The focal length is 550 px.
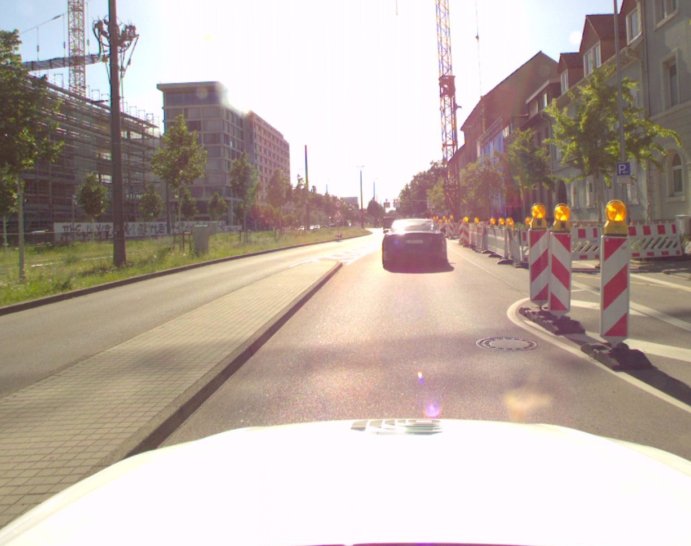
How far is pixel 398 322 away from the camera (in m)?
7.83

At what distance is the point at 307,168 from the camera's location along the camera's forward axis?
190 ft

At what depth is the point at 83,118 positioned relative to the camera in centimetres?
8049

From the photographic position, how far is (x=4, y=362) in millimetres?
6571

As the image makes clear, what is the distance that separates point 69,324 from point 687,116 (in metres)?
21.0

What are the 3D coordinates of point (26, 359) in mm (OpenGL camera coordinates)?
(-3567, -933, -6651)

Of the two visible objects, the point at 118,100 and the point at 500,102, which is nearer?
the point at 118,100

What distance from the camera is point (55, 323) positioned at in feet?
29.3

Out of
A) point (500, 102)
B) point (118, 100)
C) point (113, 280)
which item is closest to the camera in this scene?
point (113, 280)

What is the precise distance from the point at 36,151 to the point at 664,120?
2219 cm

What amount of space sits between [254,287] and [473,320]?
17.1 feet

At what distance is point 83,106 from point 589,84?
80.4 meters

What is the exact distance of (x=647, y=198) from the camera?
23.0m

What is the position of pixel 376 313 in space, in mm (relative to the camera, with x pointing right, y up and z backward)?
(515, -598, -8636)

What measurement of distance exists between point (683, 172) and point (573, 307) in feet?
52.7

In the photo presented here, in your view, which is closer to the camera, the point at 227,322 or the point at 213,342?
the point at 213,342

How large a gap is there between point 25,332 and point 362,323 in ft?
15.6

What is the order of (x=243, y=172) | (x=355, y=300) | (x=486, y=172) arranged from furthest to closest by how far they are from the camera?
(x=486, y=172) > (x=243, y=172) > (x=355, y=300)

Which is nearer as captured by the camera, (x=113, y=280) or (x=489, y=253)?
(x=113, y=280)

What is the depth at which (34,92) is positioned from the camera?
13.8 m

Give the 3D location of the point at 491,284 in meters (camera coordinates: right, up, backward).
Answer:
(3.12, -0.22, -11.45)

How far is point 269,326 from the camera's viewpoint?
288 inches

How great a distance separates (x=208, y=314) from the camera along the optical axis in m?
8.42
